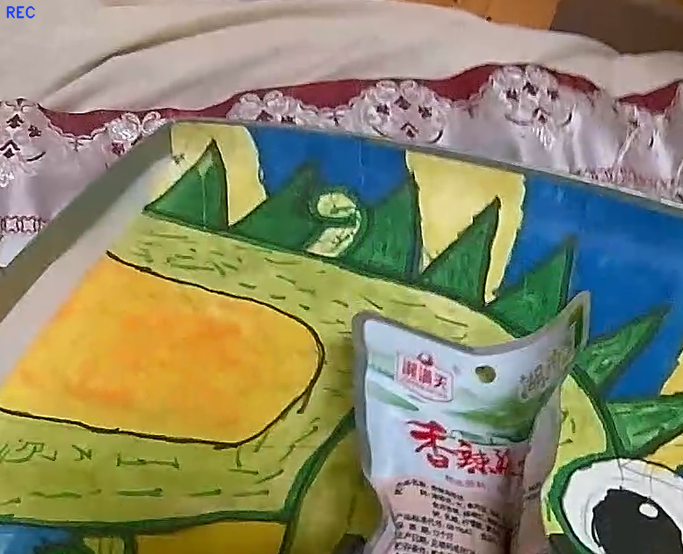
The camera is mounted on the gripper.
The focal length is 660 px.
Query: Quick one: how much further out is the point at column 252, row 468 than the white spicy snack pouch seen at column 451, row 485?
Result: 2.1 inches
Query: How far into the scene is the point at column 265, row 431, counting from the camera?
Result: 8.2 inches
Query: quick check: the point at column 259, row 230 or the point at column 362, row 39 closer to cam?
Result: The point at column 259, row 230
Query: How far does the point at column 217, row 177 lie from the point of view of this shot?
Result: 12.0 inches
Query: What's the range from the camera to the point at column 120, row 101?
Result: 12.8 inches
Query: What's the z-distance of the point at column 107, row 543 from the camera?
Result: 6.9 inches
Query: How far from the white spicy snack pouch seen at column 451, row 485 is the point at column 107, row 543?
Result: 4.2 inches
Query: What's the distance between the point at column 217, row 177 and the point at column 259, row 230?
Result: 1.6 inches
